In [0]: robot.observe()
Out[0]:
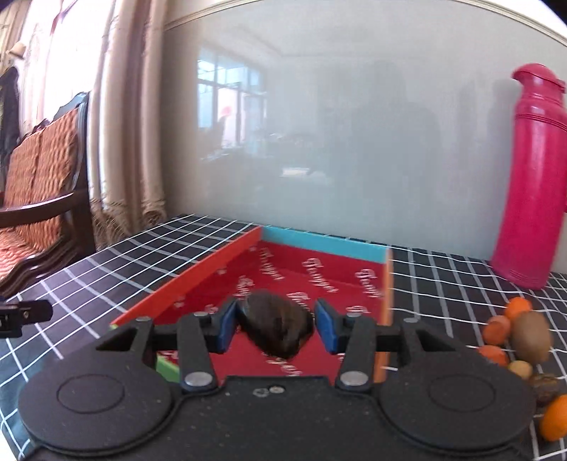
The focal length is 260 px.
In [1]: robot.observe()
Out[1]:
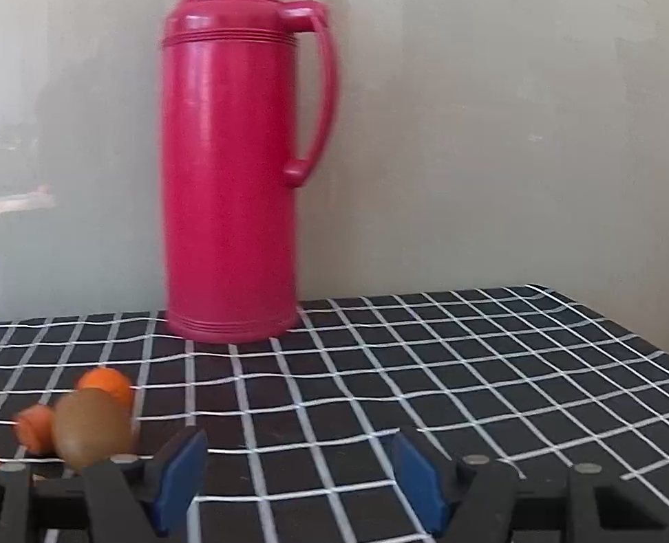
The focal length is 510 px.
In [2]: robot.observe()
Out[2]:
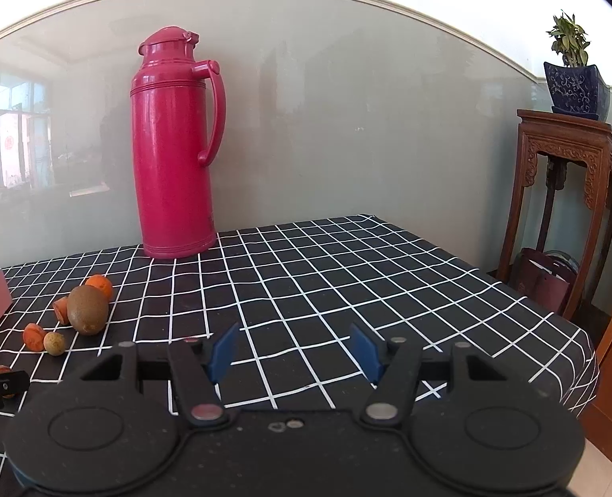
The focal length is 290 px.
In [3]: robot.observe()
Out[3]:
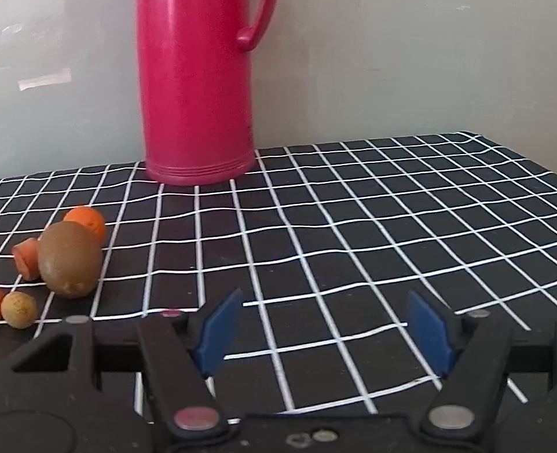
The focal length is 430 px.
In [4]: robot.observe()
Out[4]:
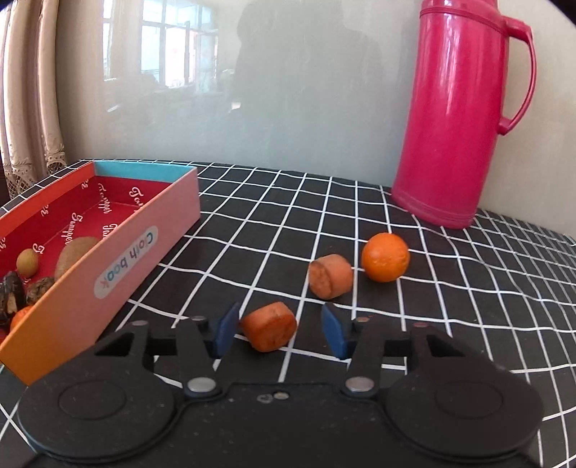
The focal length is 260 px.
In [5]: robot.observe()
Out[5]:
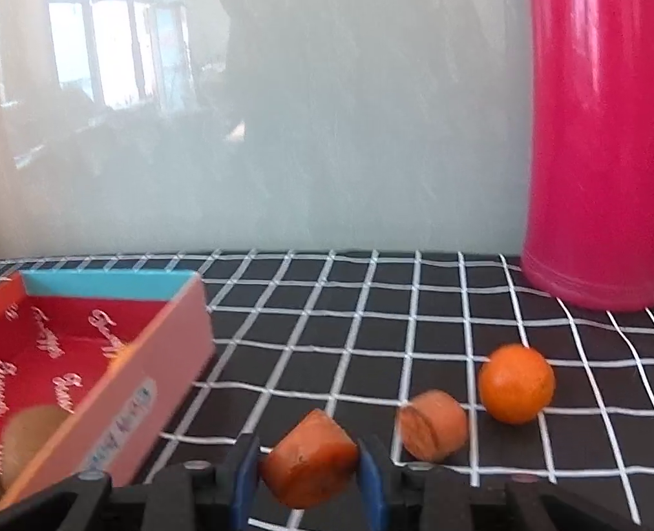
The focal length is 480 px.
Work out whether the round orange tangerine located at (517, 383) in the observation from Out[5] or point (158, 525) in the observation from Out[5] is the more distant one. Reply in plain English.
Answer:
Of the pair the round orange tangerine located at (517, 383) in the observation from Out[5] and point (158, 525) in the observation from Out[5], the one farther out is the round orange tangerine located at (517, 383) in the observation from Out[5].
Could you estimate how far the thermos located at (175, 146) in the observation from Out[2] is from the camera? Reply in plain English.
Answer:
Relative to the camera, the thermos located at (175, 146) in the observation from Out[2] sits at a depth of 39.1cm.
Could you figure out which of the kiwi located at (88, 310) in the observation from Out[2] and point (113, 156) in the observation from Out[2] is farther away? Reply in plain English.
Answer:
Of the kiwi located at (88, 310) in the observation from Out[2] and point (113, 156) in the observation from Out[2], the more distant from the viewpoint is point (113, 156) in the observation from Out[2].
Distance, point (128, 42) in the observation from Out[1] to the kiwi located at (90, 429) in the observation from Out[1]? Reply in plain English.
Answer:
The vector from point (128, 42) in the observation from Out[1] to the kiwi located at (90, 429) in the observation from Out[1] has a length of 41.0cm.
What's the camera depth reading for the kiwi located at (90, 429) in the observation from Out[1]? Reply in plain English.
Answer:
The range from the camera to the kiwi located at (90, 429) in the observation from Out[1] is 24.7cm.
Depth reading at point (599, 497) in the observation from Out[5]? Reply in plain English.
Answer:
In camera coordinates, point (599, 497) in the observation from Out[5] has a depth of 17.5cm.
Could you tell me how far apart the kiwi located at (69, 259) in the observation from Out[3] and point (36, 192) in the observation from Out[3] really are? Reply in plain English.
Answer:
The real-world distance between the kiwi located at (69, 259) in the observation from Out[3] and point (36, 192) in the observation from Out[3] is approximately 24.5cm.
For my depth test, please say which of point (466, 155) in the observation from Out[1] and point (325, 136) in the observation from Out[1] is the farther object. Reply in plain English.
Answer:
Seen from the camera, of point (466, 155) in the observation from Out[1] and point (325, 136) in the observation from Out[1] the further one is point (466, 155) in the observation from Out[1].
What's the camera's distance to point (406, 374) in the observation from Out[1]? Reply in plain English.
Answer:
The estimated depth of point (406, 374) in the observation from Out[1] from the camera is 40.4cm.
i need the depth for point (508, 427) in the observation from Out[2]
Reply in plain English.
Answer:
The estimated depth of point (508, 427) in the observation from Out[2] from the camera is 4.3cm.
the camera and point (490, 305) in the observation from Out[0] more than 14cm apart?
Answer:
Yep
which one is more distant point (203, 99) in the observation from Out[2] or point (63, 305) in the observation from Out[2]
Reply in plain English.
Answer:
Between point (203, 99) in the observation from Out[2] and point (63, 305) in the observation from Out[2], the object deeper in the scene is point (203, 99) in the observation from Out[2].
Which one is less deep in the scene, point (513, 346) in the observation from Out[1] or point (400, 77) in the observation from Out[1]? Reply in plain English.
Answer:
Of point (513, 346) in the observation from Out[1] and point (400, 77) in the observation from Out[1], the camera is closer to point (513, 346) in the observation from Out[1].
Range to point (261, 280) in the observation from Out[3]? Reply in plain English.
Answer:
Along the camera's viewing axis, point (261, 280) in the observation from Out[3] is 30.0cm out.
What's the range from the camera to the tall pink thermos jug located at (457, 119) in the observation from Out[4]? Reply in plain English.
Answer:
Looking through the camera, the tall pink thermos jug located at (457, 119) in the observation from Out[4] is about 23.8cm away.
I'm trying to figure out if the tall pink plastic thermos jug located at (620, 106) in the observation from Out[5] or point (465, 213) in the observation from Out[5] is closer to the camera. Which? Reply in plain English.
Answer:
Comparing the tall pink plastic thermos jug located at (620, 106) in the observation from Out[5] with point (465, 213) in the observation from Out[5], the nearer to the camera is the tall pink plastic thermos jug located at (620, 106) in the observation from Out[5].
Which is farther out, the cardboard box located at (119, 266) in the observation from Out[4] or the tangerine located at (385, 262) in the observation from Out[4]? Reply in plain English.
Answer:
Looking at the cardboard box located at (119, 266) in the observation from Out[4] and the tangerine located at (385, 262) in the observation from Out[4], the one further back is the tangerine.
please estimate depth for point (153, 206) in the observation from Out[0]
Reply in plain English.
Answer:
From the lens, point (153, 206) in the observation from Out[0] is about 60.6cm away.
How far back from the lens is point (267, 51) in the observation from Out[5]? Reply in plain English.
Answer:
Looking through the camera, point (267, 51) in the observation from Out[5] is about 43.0cm away.
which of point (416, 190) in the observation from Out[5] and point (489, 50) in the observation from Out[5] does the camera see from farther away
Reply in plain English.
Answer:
Of point (416, 190) in the observation from Out[5] and point (489, 50) in the observation from Out[5], the one farther from the camera is point (416, 190) in the observation from Out[5].
